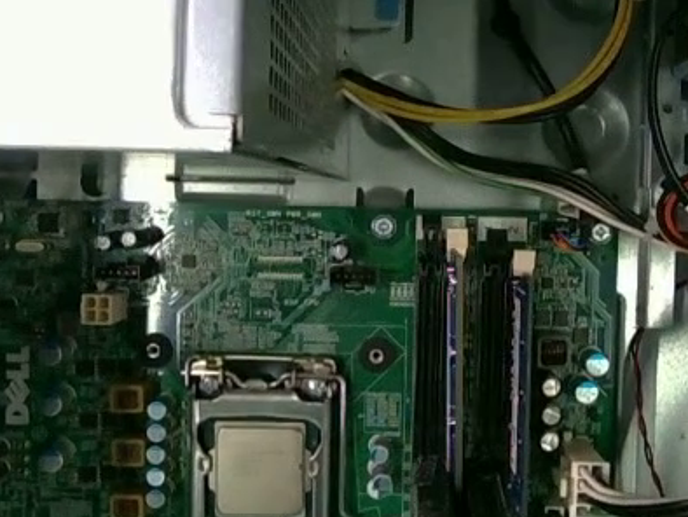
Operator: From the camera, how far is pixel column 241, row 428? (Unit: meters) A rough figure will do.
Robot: Approximately 0.24 m.
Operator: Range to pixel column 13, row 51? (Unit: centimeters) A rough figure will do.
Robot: Approximately 9 cm.
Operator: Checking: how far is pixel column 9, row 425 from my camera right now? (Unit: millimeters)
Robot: Approximately 249 mm.
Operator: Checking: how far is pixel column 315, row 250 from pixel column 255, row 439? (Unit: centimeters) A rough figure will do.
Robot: Approximately 6 cm.
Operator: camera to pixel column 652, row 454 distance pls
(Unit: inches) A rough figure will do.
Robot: Approximately 9 in.
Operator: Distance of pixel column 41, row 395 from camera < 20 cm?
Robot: No.
